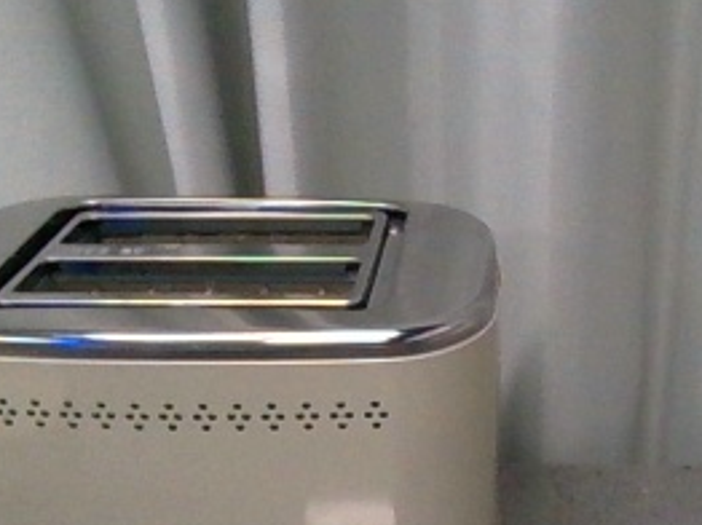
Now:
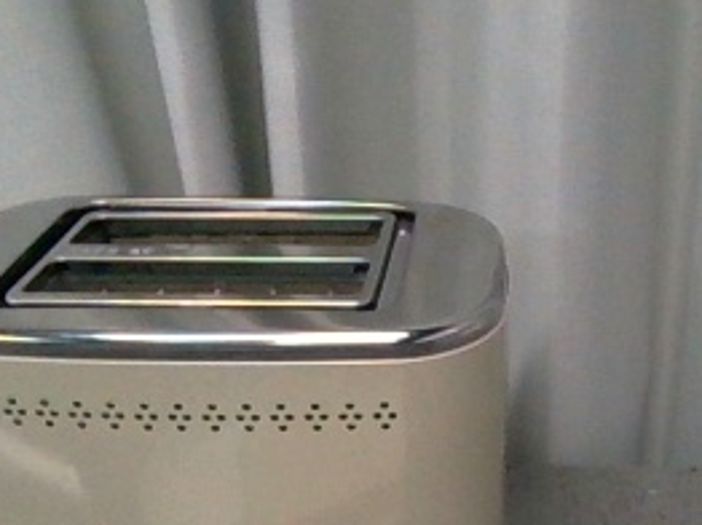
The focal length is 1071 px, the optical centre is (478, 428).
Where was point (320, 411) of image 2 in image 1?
[311, 410]
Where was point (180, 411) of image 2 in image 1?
[171, 410]
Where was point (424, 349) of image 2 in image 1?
[416, 348]
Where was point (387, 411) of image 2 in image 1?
[378, 410]
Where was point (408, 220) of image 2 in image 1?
[400, 219]
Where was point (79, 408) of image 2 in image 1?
[69, 408]
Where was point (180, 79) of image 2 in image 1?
[172, 79]
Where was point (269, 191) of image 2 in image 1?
[261, 190]
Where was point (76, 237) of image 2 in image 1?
[67, 237]
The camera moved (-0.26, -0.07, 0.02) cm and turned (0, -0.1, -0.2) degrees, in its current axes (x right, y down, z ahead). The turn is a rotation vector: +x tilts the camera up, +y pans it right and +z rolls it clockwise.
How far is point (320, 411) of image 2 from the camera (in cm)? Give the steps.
In image 1: (311, 410)
Lens distortion: small
With the camera's turn undone = (311, 410) rotated by (0, 0.1, 0.2) degrees = (313, 409)
Shift in x = 313 − 320 = -7 px, too small to triangulate
Estimated depth ≈ 41.3 cm
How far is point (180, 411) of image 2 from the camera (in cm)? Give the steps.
In image 1: (171, 410)
Lens distortion: small
With the camera's turn undone = (171, 410) rotated by (0, 0.1, 0.2) degrees = (173, 409)
Shift in x = 173 − 180 = -7 px, too small to triangulate
Estimated depth ≈ 41.3 cm
